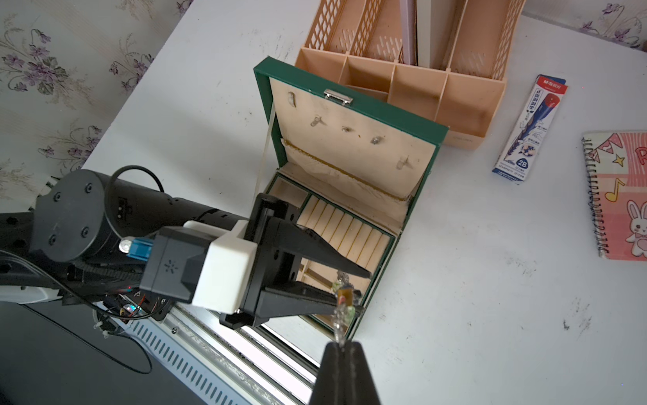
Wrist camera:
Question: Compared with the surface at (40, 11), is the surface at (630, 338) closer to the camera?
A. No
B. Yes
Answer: B. Yes

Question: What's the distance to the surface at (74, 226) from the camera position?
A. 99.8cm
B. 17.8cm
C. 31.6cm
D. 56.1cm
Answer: B. 17.8cm

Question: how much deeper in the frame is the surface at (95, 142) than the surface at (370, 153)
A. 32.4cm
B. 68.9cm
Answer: A. 32.4cm

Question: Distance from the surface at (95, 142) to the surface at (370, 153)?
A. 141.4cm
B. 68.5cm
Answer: B. 68.5cm

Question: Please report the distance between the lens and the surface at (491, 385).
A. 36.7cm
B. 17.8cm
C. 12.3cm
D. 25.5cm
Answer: A. 36.7cm

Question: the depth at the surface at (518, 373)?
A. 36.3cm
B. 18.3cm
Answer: A. 36.3cm

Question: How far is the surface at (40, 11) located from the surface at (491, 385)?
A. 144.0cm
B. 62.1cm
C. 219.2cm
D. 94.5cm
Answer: D. 94.5cm

